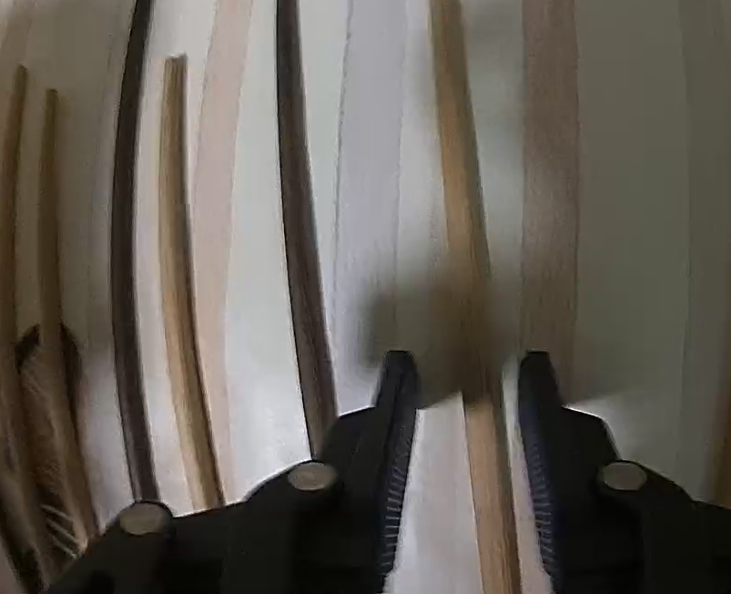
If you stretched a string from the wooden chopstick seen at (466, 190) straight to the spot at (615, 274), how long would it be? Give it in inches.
1.6
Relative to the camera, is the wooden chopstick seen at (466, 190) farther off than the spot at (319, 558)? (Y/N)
Y.
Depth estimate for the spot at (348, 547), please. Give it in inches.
2.8
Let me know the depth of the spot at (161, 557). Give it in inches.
2.6
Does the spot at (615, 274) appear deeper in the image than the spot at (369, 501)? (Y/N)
Y.
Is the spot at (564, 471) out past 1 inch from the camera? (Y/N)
Y.
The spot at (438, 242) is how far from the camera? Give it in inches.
5.0
